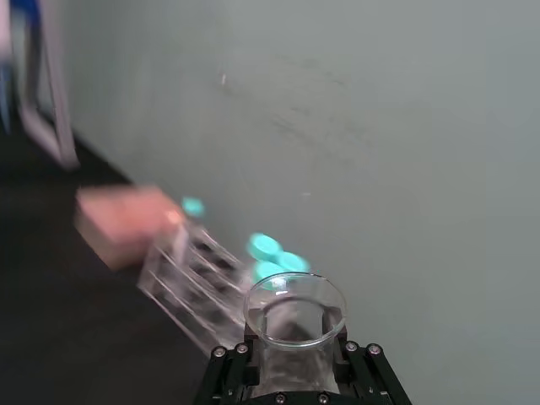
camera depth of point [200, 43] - 825 mm.
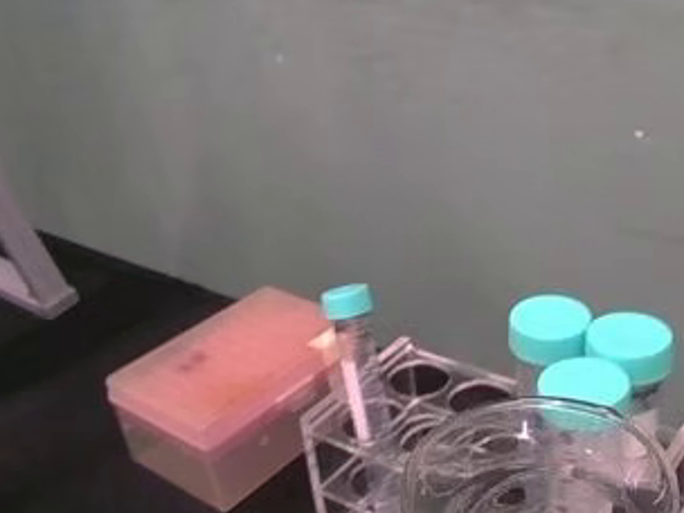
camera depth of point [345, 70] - 878 mm.
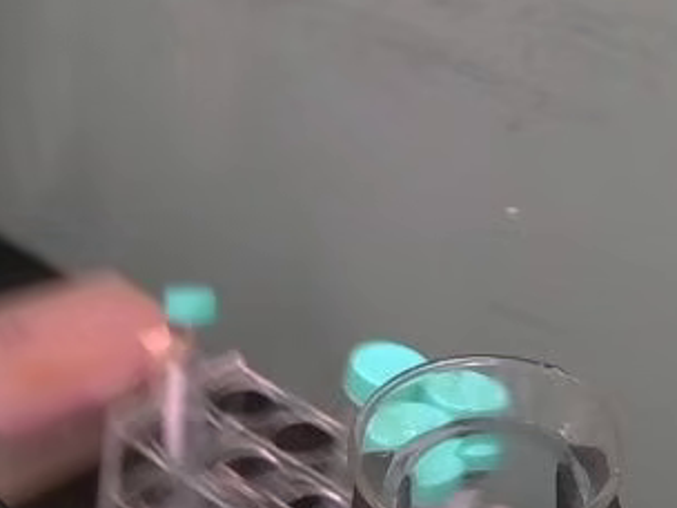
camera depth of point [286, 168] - 861 mm.
